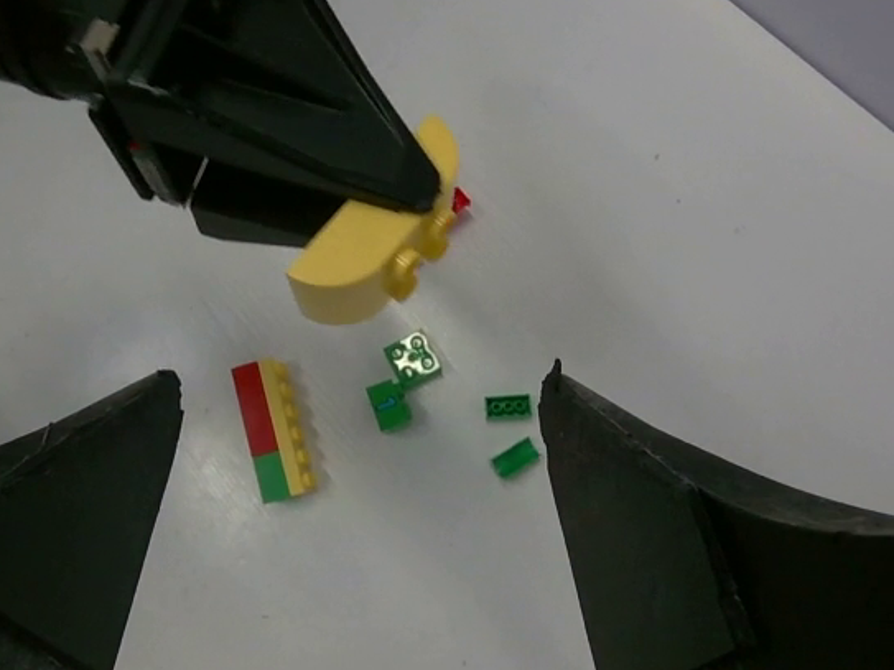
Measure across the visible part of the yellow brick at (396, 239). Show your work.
Actual size: about 2.5 cm
Endpoints: (356, 201), (423, 265)
Apparent size = sqrt((423 - 356)^2 + (265 - 201)^2) = 93 px
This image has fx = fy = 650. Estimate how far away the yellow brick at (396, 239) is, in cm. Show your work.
Depth = focal length * actual size / apparent size = 650 * 2.5 / 93 = 17.5 cm
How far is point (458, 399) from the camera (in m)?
0.466
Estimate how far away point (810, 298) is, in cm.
46.3
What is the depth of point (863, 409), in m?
0.442
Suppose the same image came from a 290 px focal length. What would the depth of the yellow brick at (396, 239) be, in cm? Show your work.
Depth = focal length * actual size / apparent size = 290 * 2.5 / 93 = 7.8 cm
